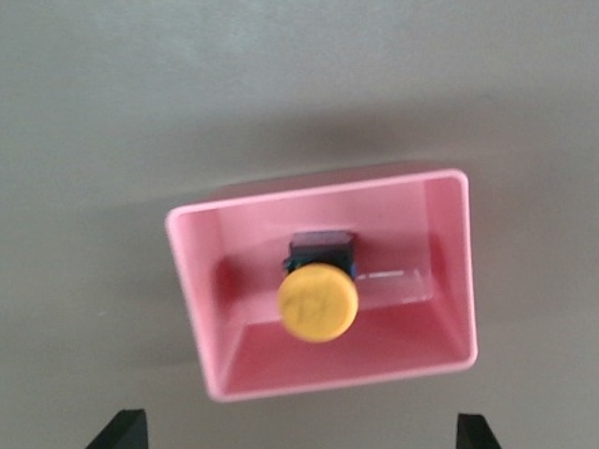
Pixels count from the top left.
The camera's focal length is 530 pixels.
the spot at column 507, row 219 camera distance = 13 in
the spot at column 489, row 166 observed depth = 12 in
estimated depth of the spot at column 376, row 118 = 12 in
sensor-to-spot at column 279, row 12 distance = 11 in
measured distance the spot at column 190, row 415 to the spot at column 376, row 118 = 9 in
